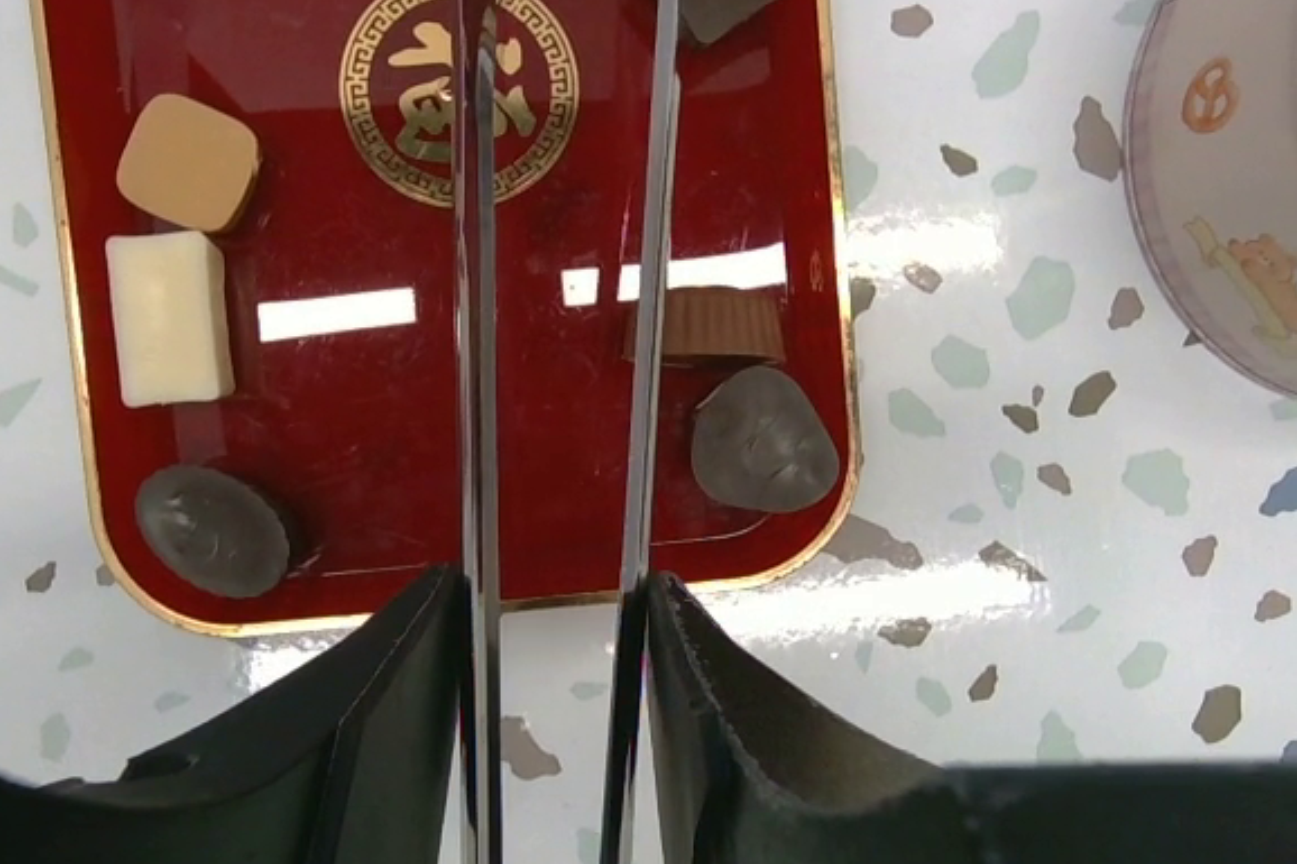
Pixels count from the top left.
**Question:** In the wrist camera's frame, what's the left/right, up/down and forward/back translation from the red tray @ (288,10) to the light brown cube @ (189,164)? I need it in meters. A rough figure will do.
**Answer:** 0.02 left / 0.04 down / 0.01 back

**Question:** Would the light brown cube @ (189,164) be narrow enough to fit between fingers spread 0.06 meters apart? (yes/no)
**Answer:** yes

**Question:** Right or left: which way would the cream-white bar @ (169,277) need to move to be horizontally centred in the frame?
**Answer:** right

